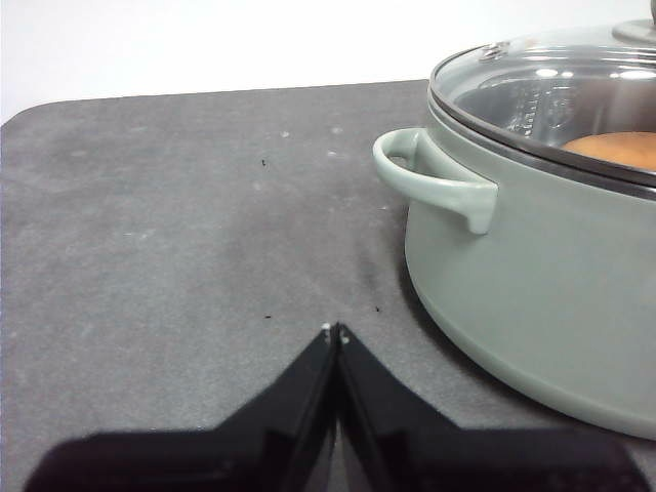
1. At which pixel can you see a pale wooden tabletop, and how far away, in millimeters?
Can't see any pale wooden tabletop.
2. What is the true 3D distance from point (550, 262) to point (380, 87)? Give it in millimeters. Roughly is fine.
582 mm.
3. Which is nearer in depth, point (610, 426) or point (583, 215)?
Point (583, 215).
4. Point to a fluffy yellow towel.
Not in the image.
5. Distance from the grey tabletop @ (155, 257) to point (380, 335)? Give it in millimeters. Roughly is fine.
189 mm.
